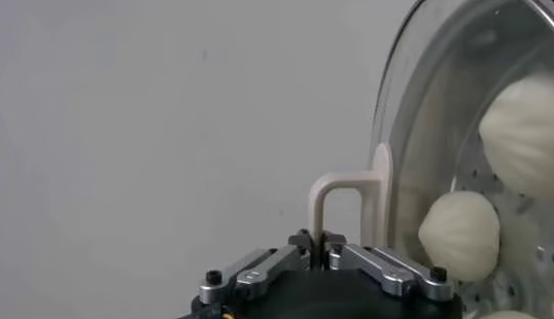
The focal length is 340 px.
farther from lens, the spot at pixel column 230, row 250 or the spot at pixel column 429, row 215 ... the spot at pixel column 230, row 250
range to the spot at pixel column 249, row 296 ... 145 mm
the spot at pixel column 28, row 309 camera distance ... 509 mm
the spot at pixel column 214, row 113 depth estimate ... 507 mm
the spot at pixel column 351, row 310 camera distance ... 131 mm
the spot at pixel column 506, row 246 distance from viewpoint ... 249 mm
